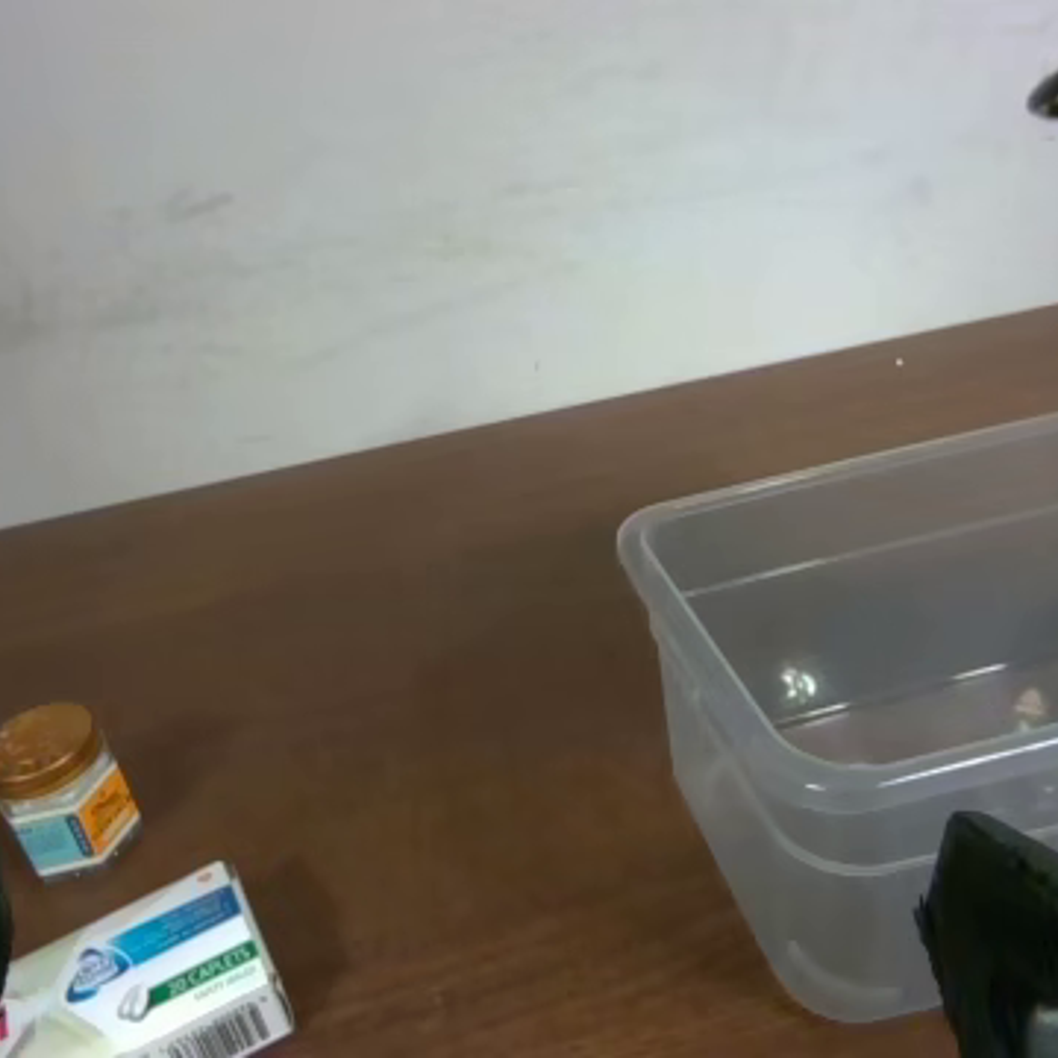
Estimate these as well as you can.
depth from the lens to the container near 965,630 The camera is 13.5 in from the container near 965,630.
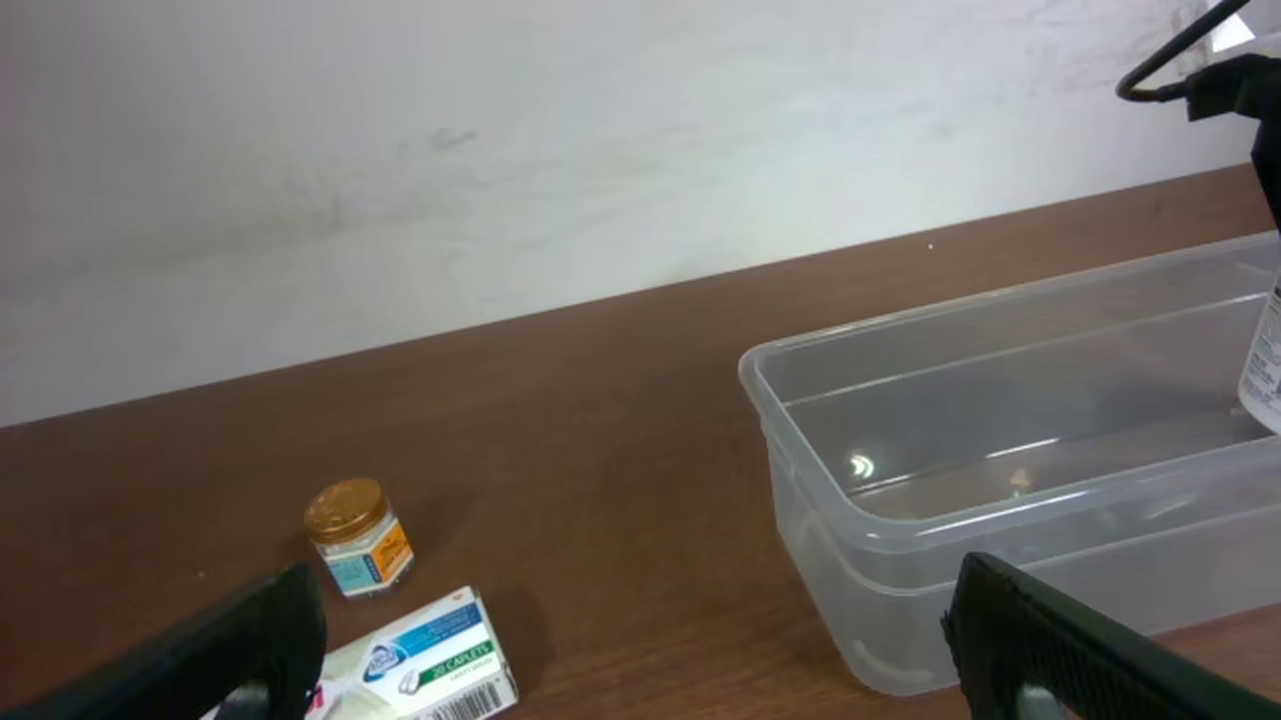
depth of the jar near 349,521 The camera is 12.4 in from the jar near 349,521.
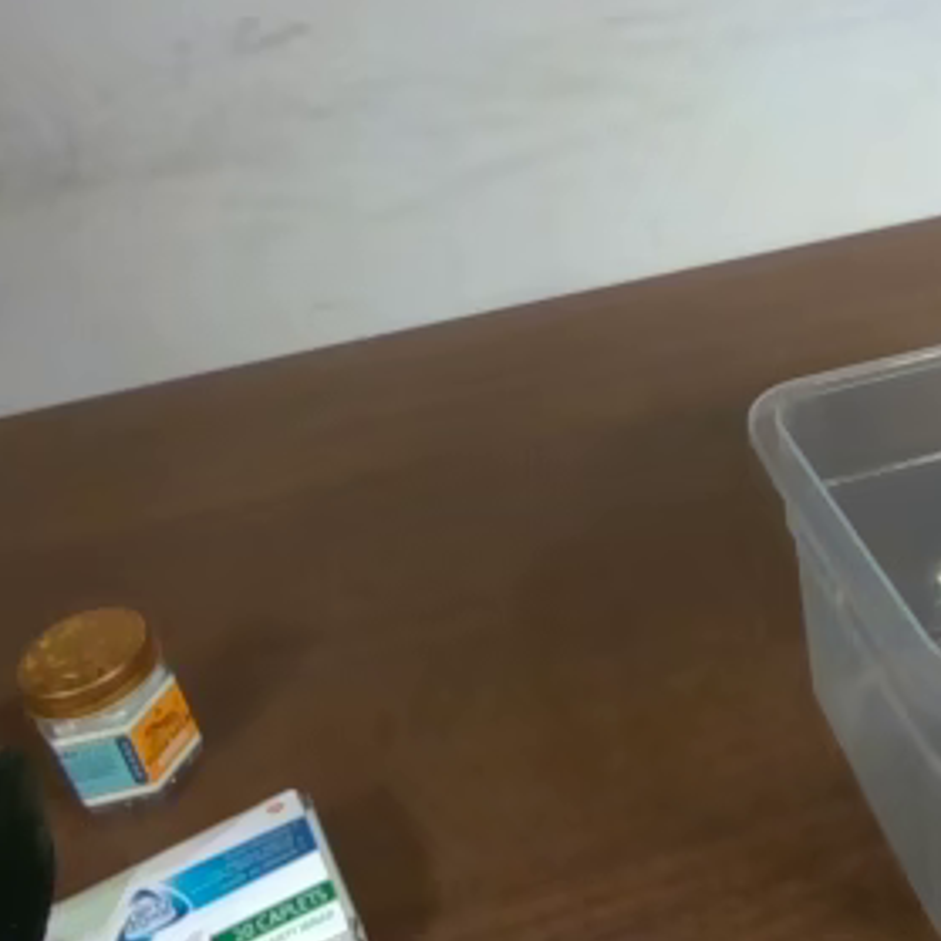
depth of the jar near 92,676 The camera is 12.4 in from the jar near 92,676.
